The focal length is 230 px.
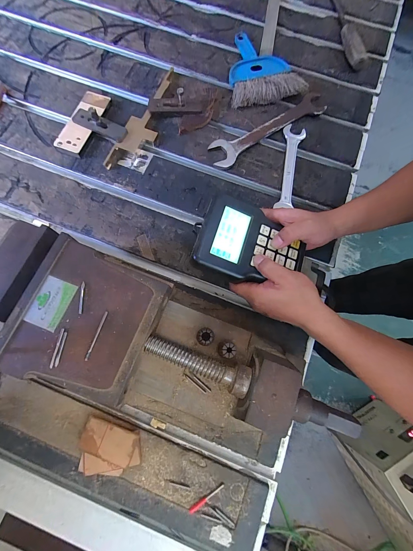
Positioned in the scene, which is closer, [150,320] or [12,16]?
[150,320]

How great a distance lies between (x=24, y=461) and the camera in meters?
0.289

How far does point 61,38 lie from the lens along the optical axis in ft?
1.561

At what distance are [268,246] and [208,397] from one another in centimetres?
20.0

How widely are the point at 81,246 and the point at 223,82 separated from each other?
0.448m

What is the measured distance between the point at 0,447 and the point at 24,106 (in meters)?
0.562

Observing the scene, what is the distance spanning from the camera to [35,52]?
18.04 inches

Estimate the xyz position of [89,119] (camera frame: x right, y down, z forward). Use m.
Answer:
(-0.206, -0.274, 0.404)

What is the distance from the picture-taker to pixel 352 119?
1.464ft

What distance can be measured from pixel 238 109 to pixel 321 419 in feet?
1.655

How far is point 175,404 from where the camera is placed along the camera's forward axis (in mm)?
252

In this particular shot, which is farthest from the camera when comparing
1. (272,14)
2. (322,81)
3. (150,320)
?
(272,14)

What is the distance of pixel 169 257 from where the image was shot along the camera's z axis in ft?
1.190

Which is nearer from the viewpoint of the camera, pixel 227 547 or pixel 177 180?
pixel 227 547

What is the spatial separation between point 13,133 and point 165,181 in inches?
11.32

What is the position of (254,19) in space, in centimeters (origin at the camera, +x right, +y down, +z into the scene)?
(10.5, -56.2, 50.6)

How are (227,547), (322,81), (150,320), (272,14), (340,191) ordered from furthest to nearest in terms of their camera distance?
(272,14) → (322,81) → (340,191) → (227,547) → (150,320)

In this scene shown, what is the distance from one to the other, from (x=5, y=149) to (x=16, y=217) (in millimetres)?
135

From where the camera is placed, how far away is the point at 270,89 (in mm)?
431

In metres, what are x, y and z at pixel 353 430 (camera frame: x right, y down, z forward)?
(0.144, 0.152, 0.226)

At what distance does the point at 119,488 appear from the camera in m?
0.282

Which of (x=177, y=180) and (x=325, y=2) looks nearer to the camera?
(x=177, y=180)

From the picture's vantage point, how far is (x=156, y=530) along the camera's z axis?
0.280 meters
